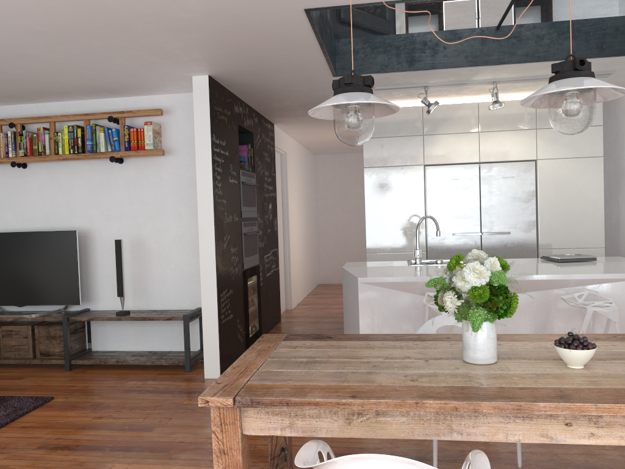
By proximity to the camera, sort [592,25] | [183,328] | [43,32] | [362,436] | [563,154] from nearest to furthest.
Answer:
[362,436] < [43,32] < [592,25] < [183,328] < [563,154]

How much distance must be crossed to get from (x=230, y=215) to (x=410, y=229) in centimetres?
197

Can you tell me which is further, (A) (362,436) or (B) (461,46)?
(B) (461,46)

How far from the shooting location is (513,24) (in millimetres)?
4344

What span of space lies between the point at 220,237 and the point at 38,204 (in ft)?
6.72

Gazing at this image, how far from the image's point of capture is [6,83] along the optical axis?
447 cm

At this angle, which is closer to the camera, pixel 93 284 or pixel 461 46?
pixel 461 46

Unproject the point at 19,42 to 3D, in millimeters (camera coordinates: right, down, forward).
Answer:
(-1886, -1235, 3482)

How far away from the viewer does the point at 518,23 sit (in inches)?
170

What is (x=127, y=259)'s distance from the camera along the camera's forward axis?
5173mm

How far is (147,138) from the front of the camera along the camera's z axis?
488cm

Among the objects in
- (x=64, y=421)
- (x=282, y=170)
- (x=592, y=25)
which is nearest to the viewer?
(x=64, y=421)

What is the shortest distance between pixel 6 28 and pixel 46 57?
58 centimetres

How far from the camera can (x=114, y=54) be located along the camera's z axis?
380cm

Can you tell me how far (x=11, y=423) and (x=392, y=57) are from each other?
3.94 meters

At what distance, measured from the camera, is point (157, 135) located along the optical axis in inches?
197

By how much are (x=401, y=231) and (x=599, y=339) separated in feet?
11.1

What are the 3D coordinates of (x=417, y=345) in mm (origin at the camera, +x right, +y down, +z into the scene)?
(470, 497, 2415)

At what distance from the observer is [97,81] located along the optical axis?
14.8 ft

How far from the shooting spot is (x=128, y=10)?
3011 mm

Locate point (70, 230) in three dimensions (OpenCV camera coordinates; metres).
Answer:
(-2.25, -0.04, 5.04)

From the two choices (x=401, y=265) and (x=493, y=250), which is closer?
(x=401, y=265)

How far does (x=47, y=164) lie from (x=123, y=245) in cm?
110
